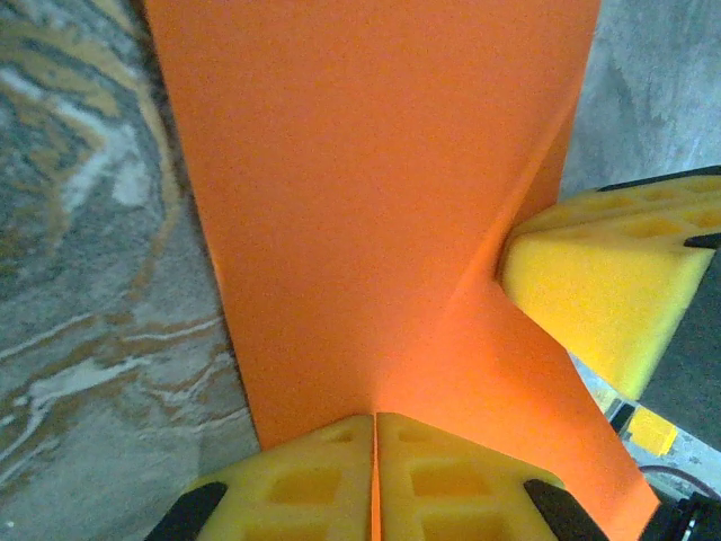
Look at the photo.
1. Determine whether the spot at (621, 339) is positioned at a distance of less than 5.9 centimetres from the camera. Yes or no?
No
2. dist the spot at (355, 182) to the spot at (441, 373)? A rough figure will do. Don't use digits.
Six centimetres
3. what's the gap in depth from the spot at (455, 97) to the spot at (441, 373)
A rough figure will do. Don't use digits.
Three centimetres
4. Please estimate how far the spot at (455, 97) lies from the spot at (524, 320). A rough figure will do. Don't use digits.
Eight centimetres
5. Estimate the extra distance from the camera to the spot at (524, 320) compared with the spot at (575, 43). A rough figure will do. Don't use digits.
Four centimetres
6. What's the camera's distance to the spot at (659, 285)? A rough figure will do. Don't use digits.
Eight centimetres
